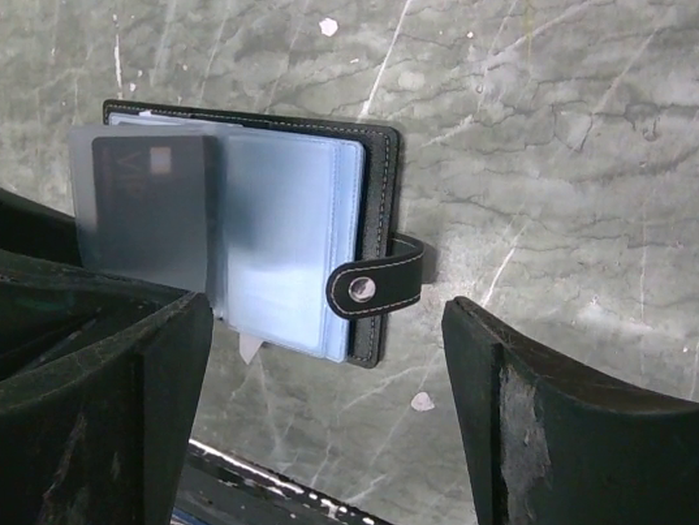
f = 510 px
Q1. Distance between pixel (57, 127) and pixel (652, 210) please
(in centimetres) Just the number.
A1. 29.1

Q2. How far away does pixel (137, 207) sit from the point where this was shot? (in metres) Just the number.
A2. 0.202

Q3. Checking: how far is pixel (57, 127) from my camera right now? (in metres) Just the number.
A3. 0.279

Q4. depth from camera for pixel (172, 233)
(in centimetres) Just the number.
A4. 21.7

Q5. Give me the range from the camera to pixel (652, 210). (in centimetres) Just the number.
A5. 16.4

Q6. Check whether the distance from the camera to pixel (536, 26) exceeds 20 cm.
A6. no

